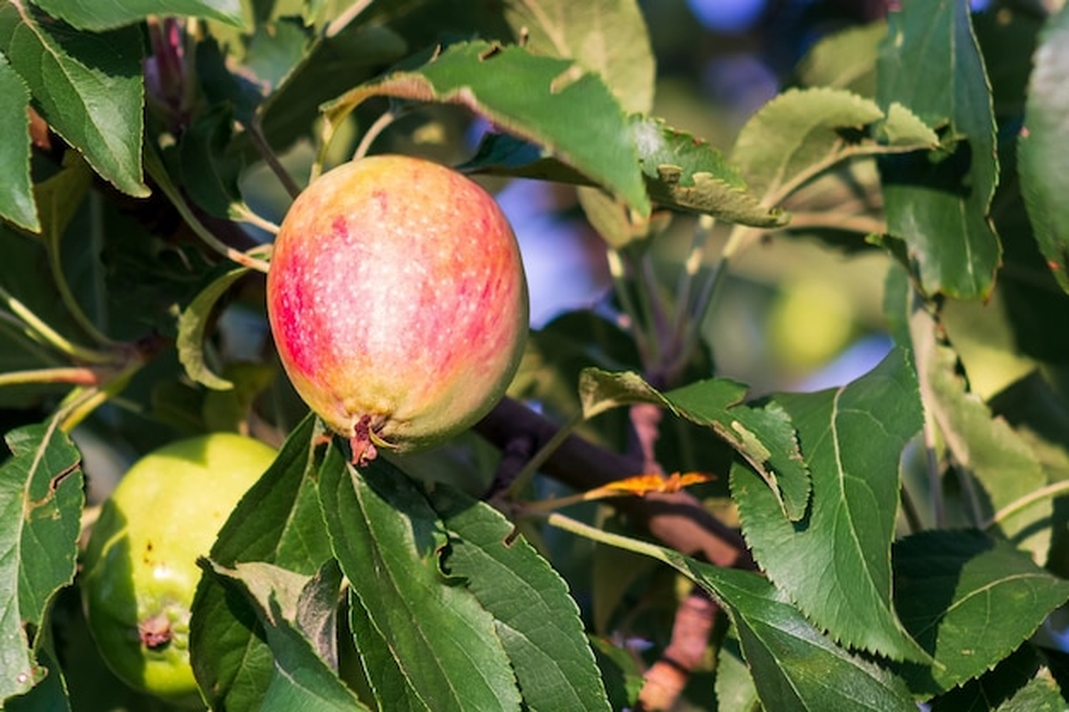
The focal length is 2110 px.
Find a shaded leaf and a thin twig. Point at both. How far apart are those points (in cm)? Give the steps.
Shaded leaf: pixel (526, 106), depth ≈ 43.9 cm
Thin twig: pixel (615, 466), depth ≈ 60.2 cm
Difference across the image ≈ 8.7 cm
Depth difference = 60.2 − 43.9 = 16.3 cm
Total distance = √(difference across the image² + depth difference²) = √(8.7² + 16.3²) = 18.5 cm
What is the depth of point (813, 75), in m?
0.685
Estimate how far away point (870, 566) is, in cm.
47.9
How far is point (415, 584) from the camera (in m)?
0.491
